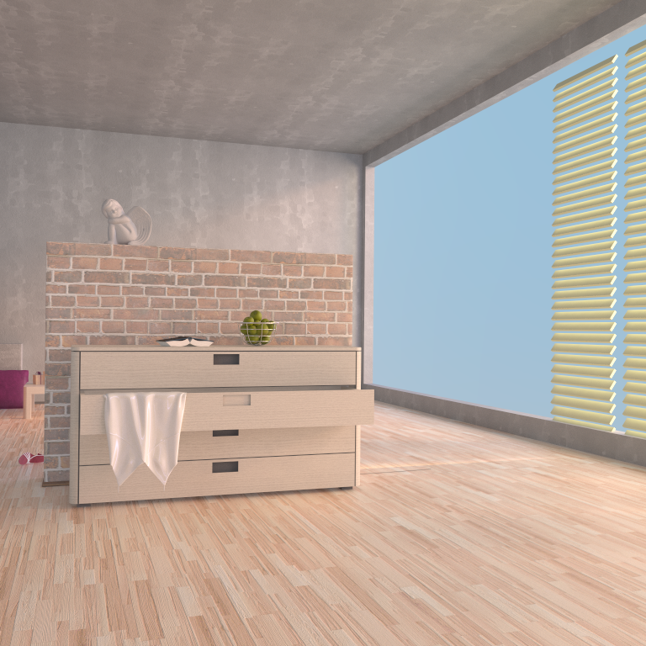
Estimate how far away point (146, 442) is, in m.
2.663
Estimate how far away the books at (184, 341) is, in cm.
312.8
